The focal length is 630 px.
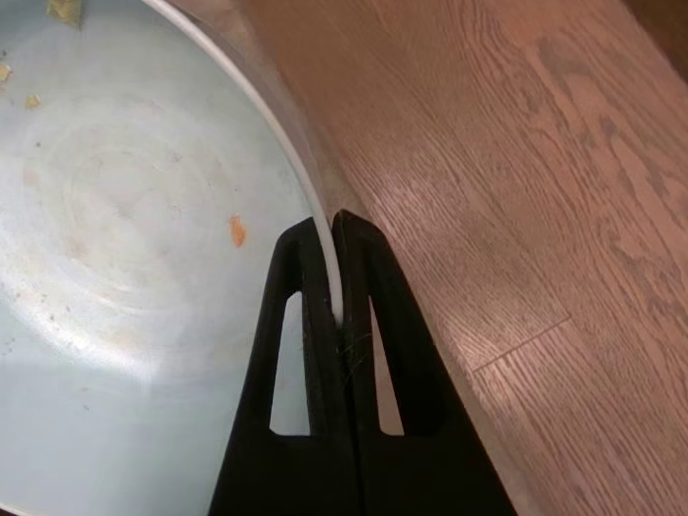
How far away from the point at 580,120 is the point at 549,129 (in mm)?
40

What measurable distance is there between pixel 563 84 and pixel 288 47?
341mm

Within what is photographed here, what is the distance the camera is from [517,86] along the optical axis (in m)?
0.792

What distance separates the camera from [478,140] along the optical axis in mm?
771

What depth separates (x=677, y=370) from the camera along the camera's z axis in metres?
0.736

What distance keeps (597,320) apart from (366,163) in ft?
1.038

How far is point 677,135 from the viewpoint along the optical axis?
2.624ft

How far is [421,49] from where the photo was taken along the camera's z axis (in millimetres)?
792

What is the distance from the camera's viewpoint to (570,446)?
703 mm

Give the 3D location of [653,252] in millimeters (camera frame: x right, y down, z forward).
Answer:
(354, -6, 763)

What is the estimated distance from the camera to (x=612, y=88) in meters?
0.804

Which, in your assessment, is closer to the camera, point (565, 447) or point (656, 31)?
point (565, 447)

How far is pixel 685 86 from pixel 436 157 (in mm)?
328

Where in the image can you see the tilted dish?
(22, 231)

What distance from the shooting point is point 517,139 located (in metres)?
0.776

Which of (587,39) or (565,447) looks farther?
(587,39)

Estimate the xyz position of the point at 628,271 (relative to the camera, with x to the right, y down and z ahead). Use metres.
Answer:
(0.323, 0.015, 0.755)
